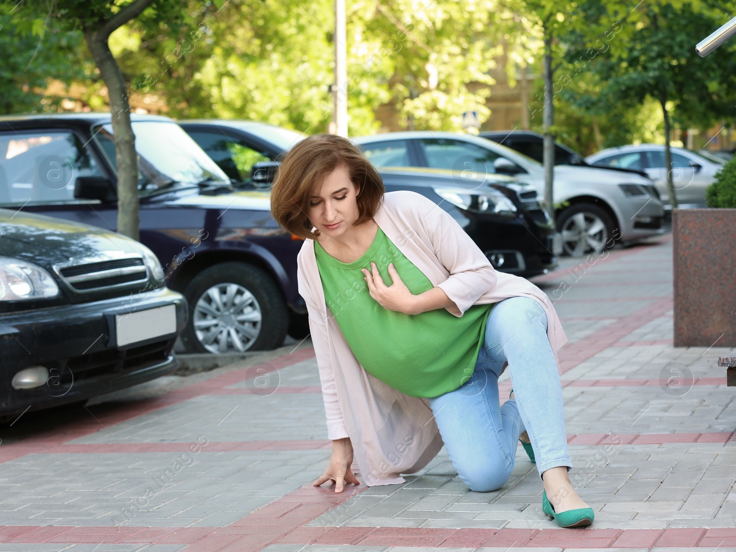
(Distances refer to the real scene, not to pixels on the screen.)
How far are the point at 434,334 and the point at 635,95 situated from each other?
14480 millimetres

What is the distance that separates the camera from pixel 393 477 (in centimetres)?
406

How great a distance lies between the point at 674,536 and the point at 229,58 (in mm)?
22009

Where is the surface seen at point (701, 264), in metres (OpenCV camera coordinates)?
(2.21, -0.08, 6.72)

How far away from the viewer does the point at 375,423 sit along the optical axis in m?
3.94

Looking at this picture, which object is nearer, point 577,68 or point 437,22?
point 577,68

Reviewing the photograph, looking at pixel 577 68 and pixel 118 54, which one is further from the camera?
pixel 118 54

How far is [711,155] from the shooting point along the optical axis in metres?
20.0

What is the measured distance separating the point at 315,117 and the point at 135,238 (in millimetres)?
17972

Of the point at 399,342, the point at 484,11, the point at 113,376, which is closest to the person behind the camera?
the point at 399,342

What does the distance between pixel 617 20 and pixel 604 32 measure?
0.88 m

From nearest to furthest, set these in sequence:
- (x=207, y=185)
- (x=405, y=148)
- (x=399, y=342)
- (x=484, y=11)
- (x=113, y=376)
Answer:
(x=399, y=342) → (x=113, y=376) → (x=207, y=185) → (x=405, y=148) → (x=484, y=11)

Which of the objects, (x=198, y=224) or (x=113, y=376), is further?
(x=198, y=224)

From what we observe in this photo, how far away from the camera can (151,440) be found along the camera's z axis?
5291mm

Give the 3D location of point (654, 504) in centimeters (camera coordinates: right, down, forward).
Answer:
(100, 80, 354)

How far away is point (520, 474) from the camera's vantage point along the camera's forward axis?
4.12 metres

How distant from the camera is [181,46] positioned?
323 inches

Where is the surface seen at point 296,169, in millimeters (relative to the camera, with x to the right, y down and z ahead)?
(-252, -374, 3568)

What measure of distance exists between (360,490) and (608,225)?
11032 millimetres

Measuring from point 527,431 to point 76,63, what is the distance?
17.6 metres

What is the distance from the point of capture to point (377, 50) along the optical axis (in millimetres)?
23454

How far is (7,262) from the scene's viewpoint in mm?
5251

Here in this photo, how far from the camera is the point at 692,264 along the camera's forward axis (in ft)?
22.1
